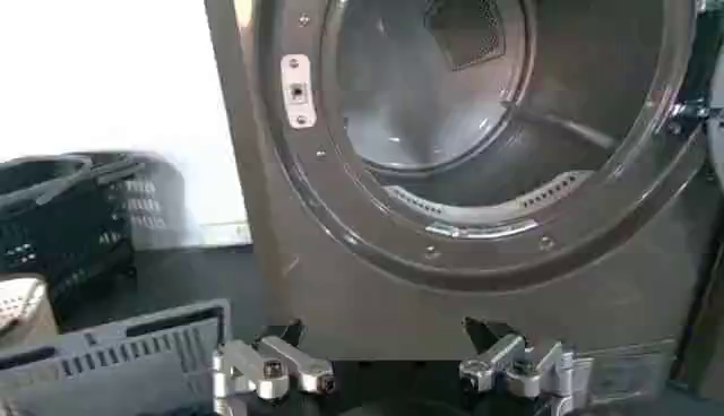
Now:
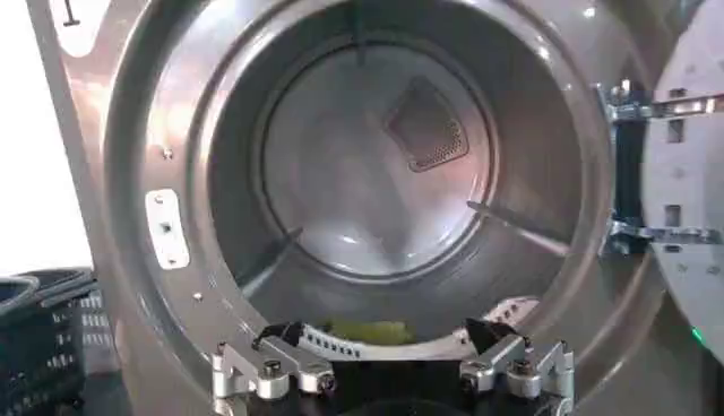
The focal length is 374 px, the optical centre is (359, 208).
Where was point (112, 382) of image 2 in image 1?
[158, 258]
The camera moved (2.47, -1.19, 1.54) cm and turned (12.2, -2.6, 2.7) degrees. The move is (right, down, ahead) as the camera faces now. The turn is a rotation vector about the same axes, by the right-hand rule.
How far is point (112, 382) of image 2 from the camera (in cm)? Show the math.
In image 1: (158, 258)
Lens distortion: small
With the camera's turn undone = (158, 258) rotated by (-12.2, 2.6, -2.7) degrees = (174, 350)
Disparity in x = 174 - 112 = 62 px
Pixels from centre = 174 - 359 = -185 px
Depth = (focal length × move right - pixels from centre × move ahead) / disparity = (374 × 2.47 - (-185) × 1.54) / 62 = (923.78 - (-284.9)) / 62 = 1208.68 / 62 = 19.5 cm
